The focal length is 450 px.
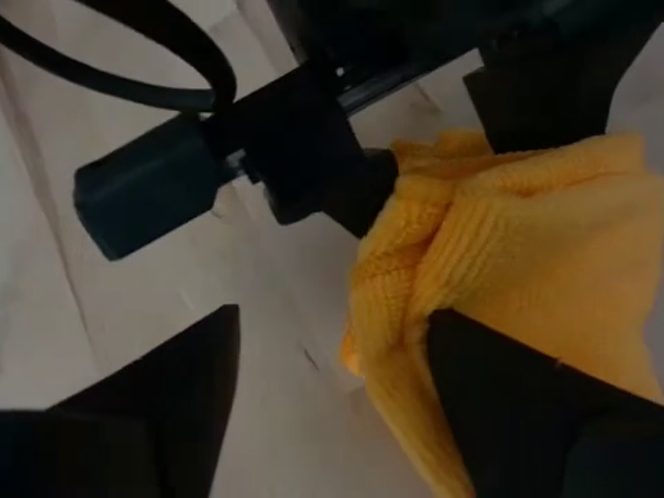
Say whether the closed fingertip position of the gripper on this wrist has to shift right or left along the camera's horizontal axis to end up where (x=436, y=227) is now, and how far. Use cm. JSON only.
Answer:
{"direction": "right", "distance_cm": 2.3}

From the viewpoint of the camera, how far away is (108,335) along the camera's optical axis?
191mm

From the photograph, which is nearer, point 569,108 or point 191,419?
point 191,419

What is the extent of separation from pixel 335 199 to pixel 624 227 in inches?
2.81

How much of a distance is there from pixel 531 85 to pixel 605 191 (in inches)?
1.30

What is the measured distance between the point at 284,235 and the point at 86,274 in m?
0.097

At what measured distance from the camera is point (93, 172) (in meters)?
0.090

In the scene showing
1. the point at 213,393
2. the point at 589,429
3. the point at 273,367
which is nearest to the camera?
the point at 589,429

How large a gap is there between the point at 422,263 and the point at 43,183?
0.206m

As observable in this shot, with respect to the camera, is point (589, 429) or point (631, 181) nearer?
point (589, 429)

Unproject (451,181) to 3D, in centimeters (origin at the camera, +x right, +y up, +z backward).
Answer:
(2.8, 1.6, -11.0)

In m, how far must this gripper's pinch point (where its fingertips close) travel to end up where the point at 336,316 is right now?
0.066

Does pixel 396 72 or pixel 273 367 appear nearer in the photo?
pixel 396 72

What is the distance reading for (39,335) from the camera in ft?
0.649

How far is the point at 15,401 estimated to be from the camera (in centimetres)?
19.1

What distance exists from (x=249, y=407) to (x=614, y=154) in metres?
0.144

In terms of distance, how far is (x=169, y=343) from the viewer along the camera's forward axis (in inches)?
3.15

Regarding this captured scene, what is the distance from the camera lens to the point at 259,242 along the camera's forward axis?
7.45 inches

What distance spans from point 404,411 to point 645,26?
10.7 cm

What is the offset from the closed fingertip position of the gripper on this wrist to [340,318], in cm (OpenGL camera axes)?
(0.0, -0.7, -6.5)

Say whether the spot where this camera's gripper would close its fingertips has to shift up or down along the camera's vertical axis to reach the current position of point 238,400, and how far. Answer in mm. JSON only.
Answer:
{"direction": "down", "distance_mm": 40}

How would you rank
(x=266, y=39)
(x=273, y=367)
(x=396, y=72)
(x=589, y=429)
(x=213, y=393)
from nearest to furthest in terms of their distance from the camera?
(x=589, y=429), (x=213, y=393), (x=396, y=72), (x=273, y=367), (x=266, y=39)

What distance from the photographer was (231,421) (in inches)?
6.76

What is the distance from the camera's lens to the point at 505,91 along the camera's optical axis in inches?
5.15

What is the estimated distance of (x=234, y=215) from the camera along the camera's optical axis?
7.67 inches

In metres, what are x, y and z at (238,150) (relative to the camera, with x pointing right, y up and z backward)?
(-0.021, 0.022, -0.097)

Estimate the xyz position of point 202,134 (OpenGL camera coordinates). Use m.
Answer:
(-0.027, 0.024, -0.092)
